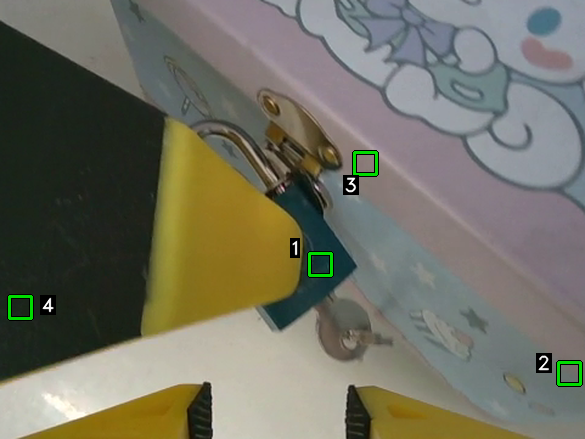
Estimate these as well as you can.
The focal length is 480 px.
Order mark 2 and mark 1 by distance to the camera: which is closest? That's mark 2.
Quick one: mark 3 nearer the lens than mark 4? no
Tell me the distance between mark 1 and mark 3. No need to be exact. About 3 centimetres, straight-line.
